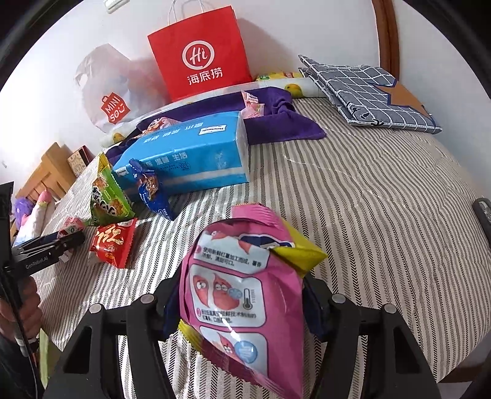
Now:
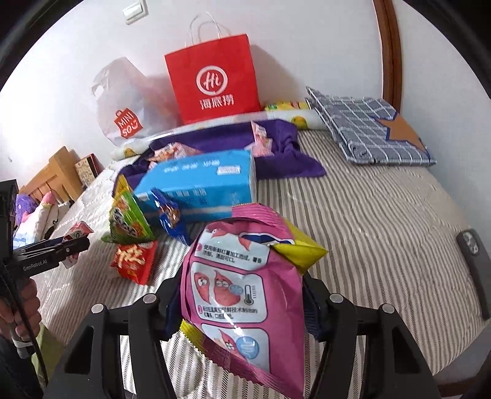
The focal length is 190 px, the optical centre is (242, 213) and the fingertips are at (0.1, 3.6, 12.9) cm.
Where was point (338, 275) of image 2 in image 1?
[351, 244]
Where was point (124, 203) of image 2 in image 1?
[102, 180]
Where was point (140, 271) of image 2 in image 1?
[118, 252]
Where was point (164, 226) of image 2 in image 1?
[144, 200]
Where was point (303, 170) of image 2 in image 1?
[300, 131]
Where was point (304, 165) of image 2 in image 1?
[300, 126]
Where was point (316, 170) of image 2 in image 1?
[314, 131]
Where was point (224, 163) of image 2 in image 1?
[208, 125]
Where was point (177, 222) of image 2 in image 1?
[156, 192]
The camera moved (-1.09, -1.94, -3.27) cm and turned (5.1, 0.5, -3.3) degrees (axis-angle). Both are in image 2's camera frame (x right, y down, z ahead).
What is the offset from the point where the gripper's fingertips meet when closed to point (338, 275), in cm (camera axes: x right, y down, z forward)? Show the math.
Match in image 1: (351, 244)
Lens distortion: too large to triangulate
Depth ≈ 15.8 cm
Right of the camera ≈ 9.1 cm
Down from the camera ≈ 5.9 cm
Offset = (right, down, depth) - fingertips = (9.1, 5.9, 15.8) - (0.1, 3.6, 12.9) = (9.0, 2.3, 2.9) cm
Between the fingers? no
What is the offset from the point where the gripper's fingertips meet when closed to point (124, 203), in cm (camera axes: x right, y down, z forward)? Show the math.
Match in image 1: (102, 180)
Lens distortion: too large to triangulate
Depth ≈ 20.4 cm
Right of the camera ≈ -14.8 cm
Down from the camera ≈ -1.3 cm
Offset = (right, down, depth) - fingertips = (-14.8, -1.3, 20.4) - (0.1, 3.6, 12.9) = (-14.9, -4.9, 7.5) cm
Between the fingers? no
